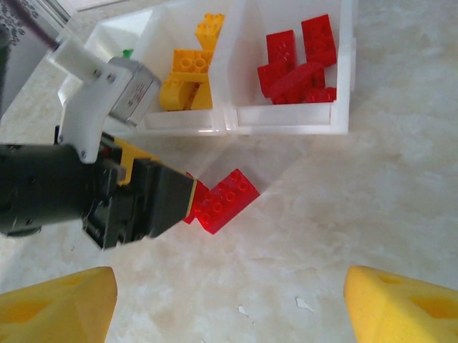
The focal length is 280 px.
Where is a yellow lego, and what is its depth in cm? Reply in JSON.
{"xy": [209, 28], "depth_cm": 31.5}
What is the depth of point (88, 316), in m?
0.076
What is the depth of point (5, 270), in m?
0.374
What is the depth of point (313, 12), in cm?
33.2
